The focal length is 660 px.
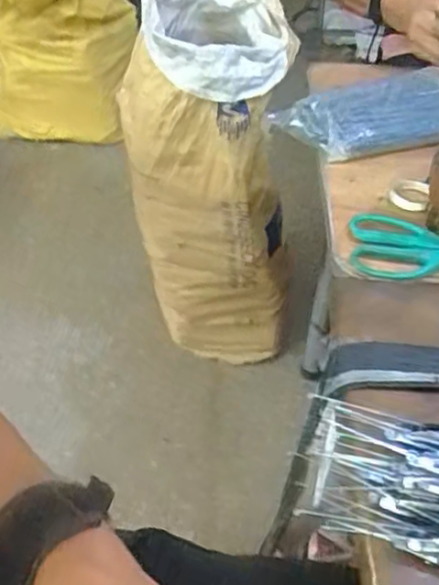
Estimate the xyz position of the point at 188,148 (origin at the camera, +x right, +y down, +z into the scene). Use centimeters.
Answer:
(-4.8, -22.0, 100.1)

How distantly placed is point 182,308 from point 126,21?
69.7 centimetres

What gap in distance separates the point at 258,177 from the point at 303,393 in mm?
439

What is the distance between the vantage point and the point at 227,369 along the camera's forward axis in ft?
4.35

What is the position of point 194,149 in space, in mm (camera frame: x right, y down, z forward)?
(-38, -217, 995)

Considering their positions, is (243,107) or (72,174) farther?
(72,174)

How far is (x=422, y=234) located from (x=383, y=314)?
11.6 centimetres

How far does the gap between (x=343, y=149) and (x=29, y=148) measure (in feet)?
4.52

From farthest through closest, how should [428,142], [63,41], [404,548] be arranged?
1. [63,41]
2. [428,142]
3. [404,548]

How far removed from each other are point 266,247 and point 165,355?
0.35m

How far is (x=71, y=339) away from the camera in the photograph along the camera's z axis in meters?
1.35

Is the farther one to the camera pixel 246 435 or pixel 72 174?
pixel 72 174

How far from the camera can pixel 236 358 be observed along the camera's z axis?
52.27 inches

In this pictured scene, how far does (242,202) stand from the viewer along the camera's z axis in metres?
1.06

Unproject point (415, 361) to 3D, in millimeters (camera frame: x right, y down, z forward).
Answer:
(158, 55, 537)

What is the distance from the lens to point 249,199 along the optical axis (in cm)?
106.6

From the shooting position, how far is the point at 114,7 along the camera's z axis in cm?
147.3

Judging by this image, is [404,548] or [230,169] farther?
[230,169]

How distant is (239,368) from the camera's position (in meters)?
1.32

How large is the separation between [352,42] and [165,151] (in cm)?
133.0

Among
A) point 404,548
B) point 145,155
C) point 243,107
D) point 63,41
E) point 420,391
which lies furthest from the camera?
point 63,41

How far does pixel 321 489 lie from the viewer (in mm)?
455

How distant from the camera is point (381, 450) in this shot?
0.45 meters
